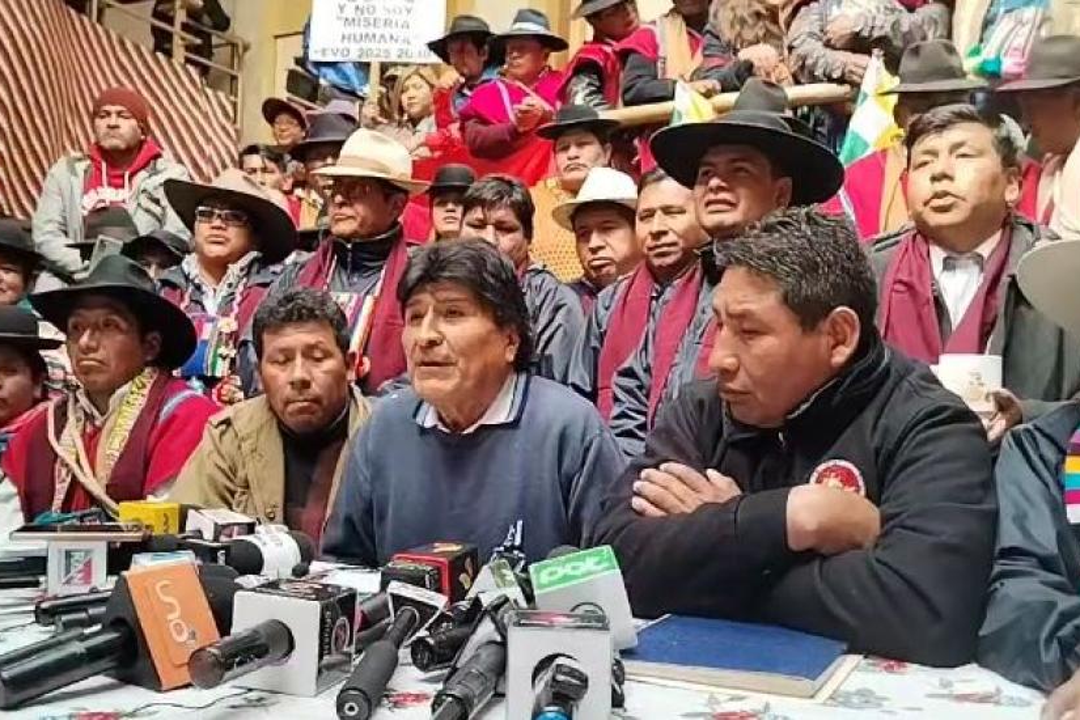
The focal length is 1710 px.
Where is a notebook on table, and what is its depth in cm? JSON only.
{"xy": [736, 656], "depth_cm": 197.7}
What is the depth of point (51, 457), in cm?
329.7
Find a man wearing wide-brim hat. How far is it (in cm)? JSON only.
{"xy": [741, 185], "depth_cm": 317.6}
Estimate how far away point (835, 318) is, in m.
2.29
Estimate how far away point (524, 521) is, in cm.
270.3
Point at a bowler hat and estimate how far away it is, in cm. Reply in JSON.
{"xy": [758, 135], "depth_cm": 316.4}
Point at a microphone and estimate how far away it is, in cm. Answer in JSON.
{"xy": [130, 636], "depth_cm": 184.1}
